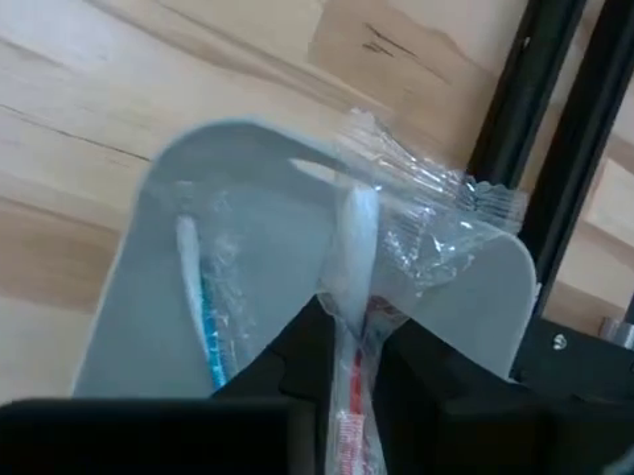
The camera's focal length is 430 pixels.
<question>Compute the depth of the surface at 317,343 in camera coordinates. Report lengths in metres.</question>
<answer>~0.076 m</answer>
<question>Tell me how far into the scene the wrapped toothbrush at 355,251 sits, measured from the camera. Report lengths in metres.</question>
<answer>~0.097 m</answer>
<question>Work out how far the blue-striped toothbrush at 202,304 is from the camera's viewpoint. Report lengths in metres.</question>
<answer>~0.181 m</answer>
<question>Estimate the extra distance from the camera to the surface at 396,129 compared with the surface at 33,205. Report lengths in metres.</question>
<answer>~0.059 m</answer>
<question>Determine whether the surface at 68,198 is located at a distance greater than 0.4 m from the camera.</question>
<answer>no</answer>
